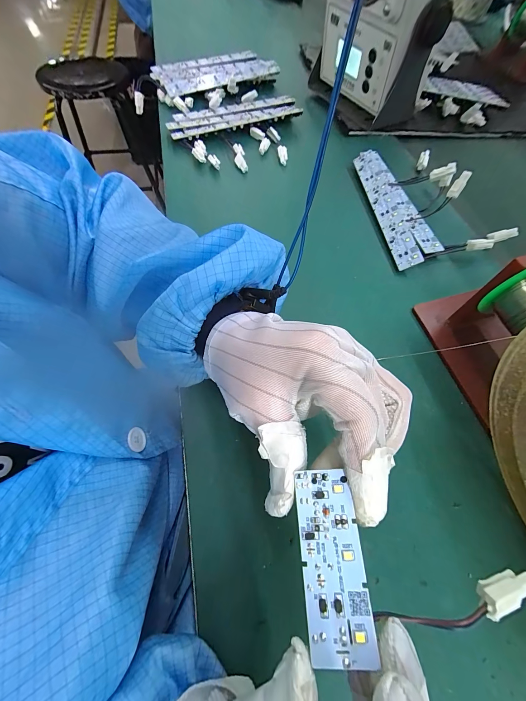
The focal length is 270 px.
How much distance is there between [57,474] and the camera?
0.537ft

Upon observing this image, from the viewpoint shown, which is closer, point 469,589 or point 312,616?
point 312,616

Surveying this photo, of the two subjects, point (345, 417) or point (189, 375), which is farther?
point (189, 375)

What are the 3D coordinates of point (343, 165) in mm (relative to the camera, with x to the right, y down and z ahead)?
(116, -266, 394)

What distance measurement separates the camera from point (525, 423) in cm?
17.8

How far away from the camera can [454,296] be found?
27.6cm

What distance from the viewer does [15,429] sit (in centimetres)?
13.9

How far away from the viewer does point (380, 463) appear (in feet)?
0.376

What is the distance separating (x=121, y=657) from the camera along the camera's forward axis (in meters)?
0.131

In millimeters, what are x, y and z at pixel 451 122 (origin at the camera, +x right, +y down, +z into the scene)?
(305, -371, 445)

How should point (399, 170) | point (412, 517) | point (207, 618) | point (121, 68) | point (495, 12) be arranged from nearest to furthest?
point (207, 618), point (412, 517), point (399, 170), point (495, 12), point (121, 68)

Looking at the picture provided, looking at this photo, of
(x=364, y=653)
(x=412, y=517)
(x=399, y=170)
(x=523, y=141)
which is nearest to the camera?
(x=364, y=653)

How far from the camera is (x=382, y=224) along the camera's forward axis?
319 millimetres

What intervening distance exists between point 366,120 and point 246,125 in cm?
19.8

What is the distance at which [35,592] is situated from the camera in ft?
0.456

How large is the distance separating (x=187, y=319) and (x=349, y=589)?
15.0 centimetres

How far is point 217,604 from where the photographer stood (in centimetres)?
16.8

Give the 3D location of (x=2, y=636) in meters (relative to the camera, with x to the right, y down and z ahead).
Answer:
(-0.118, 0.129, 0.124)

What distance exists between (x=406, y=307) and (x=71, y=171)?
324 mm

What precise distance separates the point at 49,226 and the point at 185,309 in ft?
0.493

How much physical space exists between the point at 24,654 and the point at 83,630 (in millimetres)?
23

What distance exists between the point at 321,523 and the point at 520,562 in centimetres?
17.6

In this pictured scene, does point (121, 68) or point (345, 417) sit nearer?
point (345, 417)
